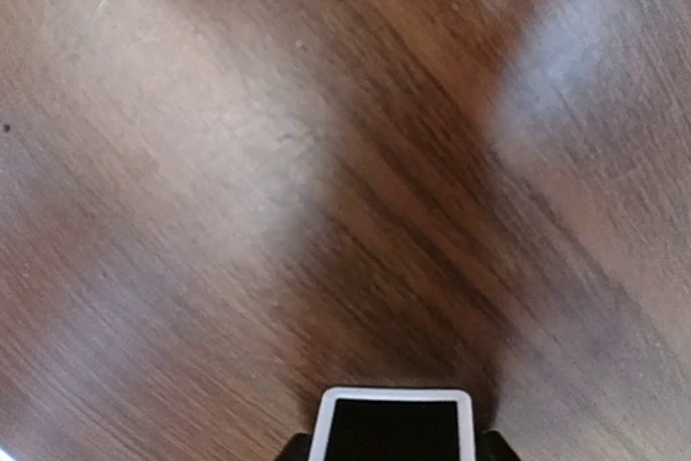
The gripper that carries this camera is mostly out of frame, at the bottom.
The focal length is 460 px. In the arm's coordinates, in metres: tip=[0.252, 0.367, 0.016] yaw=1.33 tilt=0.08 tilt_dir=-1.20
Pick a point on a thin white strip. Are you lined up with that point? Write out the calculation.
Thin white strip: pixel (335, 394)
Where the gripper would land: (396, 439)
Gap right in the picture: about -0.011 m
Gap up in the picture: about 0.022 m
Picture right, in the arm's axes = (cos(yaw), sin(yaw)) = (cos(1.33), sin(1.33)) = (0.238, 0.971)
Picture up, in the arm's axes = (-sin(yaw), cos(yaw)) = (-0.971, 0.238)
Move = gap right * picture right + gap up * picture up = -0.011 * (0.238, 0.971) + 0.022 * (-0.971, 0.238) = (-0.024, -0.005) m
Target = tip + move = (0.252, 0.367) + (-0.024, -0.005) = (0.228, 0.362) m
Length of the move = sqrt((-0.024)^2 + (-0.005)^2) = 0.025 m
Lined up (within 0.02 m)? 0.025 >= 0.02, so no
